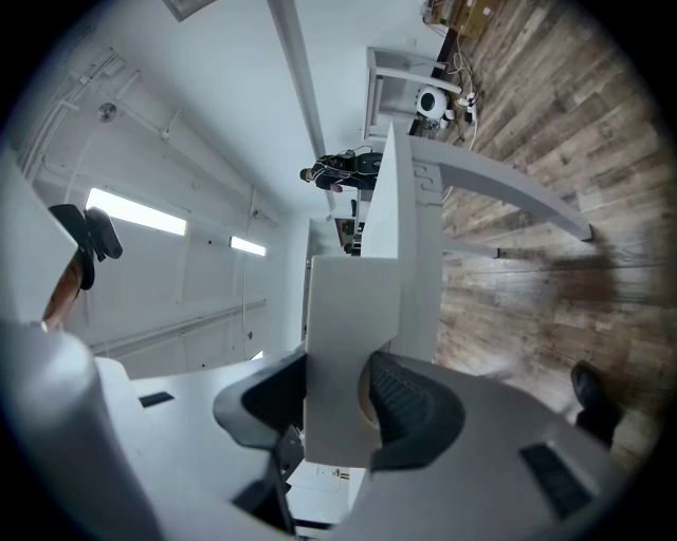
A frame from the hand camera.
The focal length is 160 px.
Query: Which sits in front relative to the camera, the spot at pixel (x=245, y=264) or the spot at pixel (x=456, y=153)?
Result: the spot at pixel (x=456, y=153)
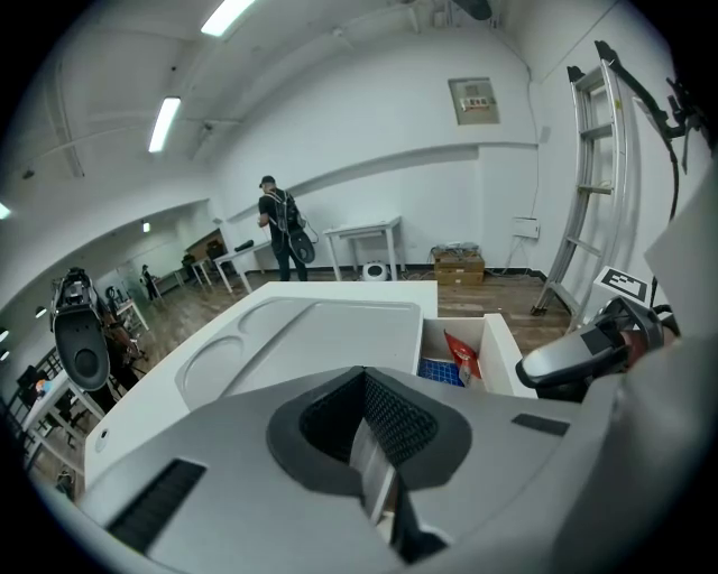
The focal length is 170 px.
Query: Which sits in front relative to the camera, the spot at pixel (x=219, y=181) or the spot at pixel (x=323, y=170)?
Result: the spot at pixel (x=323, y=170)
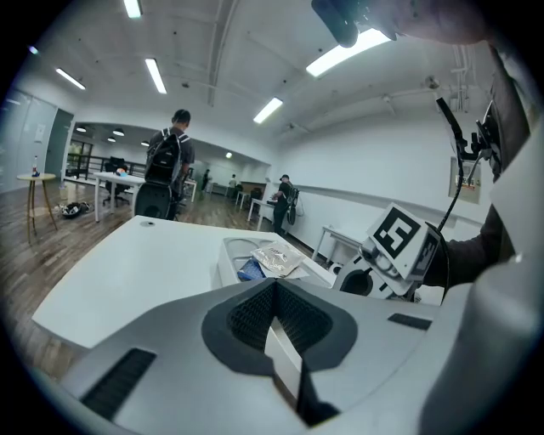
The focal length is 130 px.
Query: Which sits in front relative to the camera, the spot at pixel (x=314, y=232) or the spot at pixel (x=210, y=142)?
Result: the spot at pixel (x=314, y=232)
